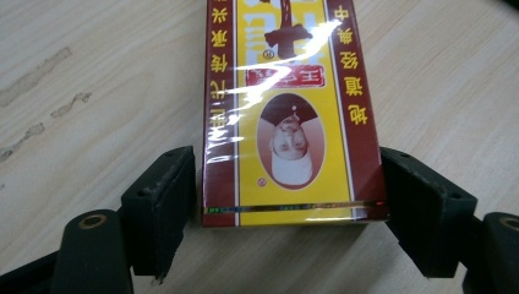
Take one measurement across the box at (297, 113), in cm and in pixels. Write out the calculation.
Real size ≈ 5.5 cm
Edge pixels: (205, 113), (371, 113)
Size in the image = 371 - 205 = 166 px
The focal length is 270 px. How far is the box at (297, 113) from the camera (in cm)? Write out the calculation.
Distance = focal length * real size / size in the image = 270 * 5.5 / 166 = 8.9 cm
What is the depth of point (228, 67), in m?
0.093
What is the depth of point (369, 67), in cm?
12.6
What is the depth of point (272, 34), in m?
0.096
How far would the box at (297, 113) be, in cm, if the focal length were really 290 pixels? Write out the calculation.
Distance = focal length * real size / size in the image = 290 * 5.5 / 166 = 9.6 cm
